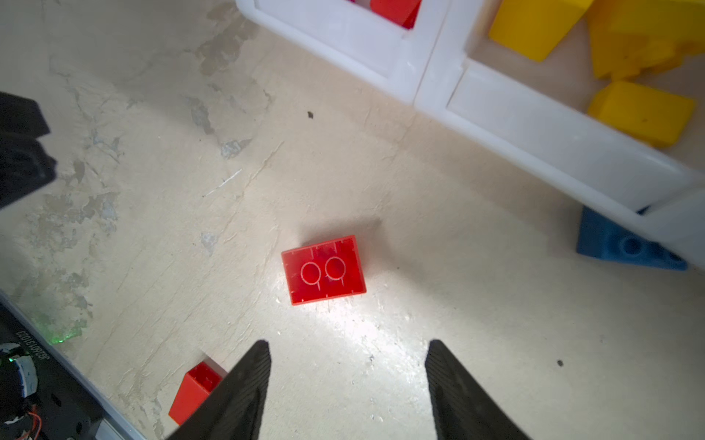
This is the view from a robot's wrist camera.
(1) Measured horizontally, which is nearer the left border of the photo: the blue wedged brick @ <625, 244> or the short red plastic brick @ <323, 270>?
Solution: The short red plastic brick
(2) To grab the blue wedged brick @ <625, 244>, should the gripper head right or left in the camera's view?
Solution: Right
